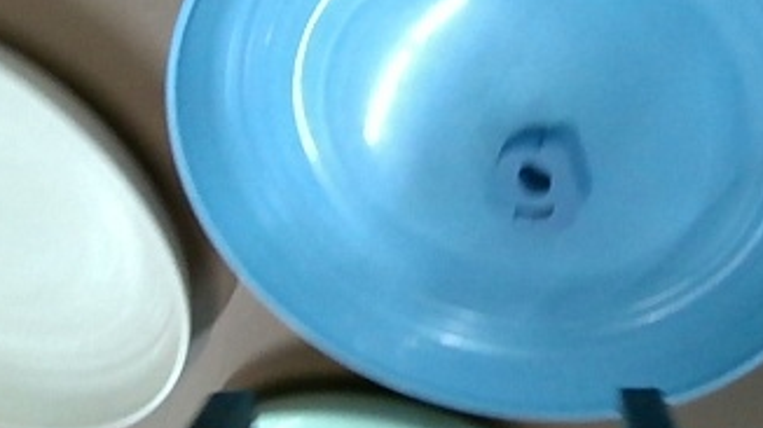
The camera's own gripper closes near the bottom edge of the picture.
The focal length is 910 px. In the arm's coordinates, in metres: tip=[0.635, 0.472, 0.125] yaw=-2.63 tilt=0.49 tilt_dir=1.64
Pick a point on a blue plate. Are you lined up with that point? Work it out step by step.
Blue plate: at (520, 125)
Going straight down, the gripper lands at: (548, 85)
Gap right in the picture ~ -0.008 m
Gap up in the picture ~ -0.015 m
Picture right, in the arm's axes = (cos(yaw), sin(yaw)) = (cos(-2.63), sin(-2.63)) = (-0.872, -0.490)
Picture up, in the arm's axes = (-sin(yaw), cos(yaw)) = (0.490, -0.872)
Move = gap right * picture right + gap up * picture up = -0.008 * (-0.872, -0.490) + (-0.015) * (0.490, -0.872) = (0.000, 0.017) m
New position = tip + move = (0.635, 0.472) + (0.000, 0.017) = (0.635, 0.489) m
Length of the move = sqrt(0.000**2 + 0.017**2) = 0.017 m
Lined up (within 0.02 m)? 0.017 < 0.02, so yes
